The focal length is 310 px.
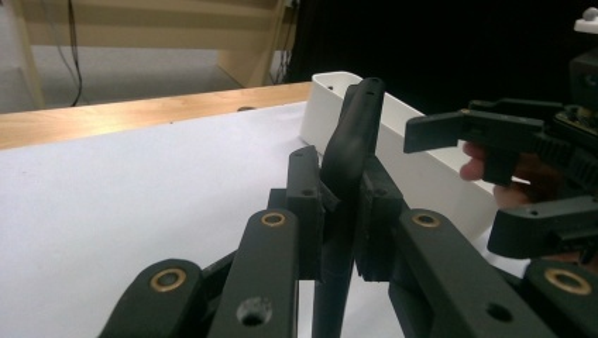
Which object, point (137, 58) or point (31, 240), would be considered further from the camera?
point (137, 58)

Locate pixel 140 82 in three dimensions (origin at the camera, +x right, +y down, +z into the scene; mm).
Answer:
(-913, -501, 1754)

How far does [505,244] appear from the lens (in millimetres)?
124

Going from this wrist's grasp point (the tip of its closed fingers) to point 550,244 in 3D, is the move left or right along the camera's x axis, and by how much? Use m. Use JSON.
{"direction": "right", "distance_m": 0.092}

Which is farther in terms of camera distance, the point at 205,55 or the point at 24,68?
the point at 205,55

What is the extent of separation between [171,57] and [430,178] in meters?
2.21

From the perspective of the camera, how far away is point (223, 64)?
2170mm

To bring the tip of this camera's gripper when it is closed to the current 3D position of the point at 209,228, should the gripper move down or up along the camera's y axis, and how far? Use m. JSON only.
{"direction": "down", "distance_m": 0.054}

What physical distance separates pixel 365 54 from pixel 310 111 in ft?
3.40

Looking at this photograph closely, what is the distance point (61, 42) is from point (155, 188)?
1.27 meters

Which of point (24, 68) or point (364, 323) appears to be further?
point (24, 68)

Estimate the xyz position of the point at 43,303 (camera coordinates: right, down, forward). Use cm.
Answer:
(-17.2, 9.0, 20.4)

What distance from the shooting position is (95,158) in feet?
1.04

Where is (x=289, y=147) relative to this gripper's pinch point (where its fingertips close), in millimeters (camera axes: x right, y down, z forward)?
(-23, -33, 322)

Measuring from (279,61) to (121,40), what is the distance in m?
0.87

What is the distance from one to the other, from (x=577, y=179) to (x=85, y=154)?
0.40 metres

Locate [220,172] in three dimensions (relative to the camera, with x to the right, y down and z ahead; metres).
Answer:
(-0.090, 0.004, 0.354)

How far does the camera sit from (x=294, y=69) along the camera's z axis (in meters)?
1.59

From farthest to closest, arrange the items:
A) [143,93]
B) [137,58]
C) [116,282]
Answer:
[137,58]
[143,93]
[116,282]

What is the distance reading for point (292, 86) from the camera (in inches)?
25.87

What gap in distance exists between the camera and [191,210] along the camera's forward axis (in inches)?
11.80

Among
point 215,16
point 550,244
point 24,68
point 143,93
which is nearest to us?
point 550,244

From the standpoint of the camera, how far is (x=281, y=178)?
1.232 ft

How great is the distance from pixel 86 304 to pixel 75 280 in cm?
2.2

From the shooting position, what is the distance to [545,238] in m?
0.12

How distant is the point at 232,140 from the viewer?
1.348 feet

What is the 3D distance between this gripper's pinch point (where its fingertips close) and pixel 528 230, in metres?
0.08
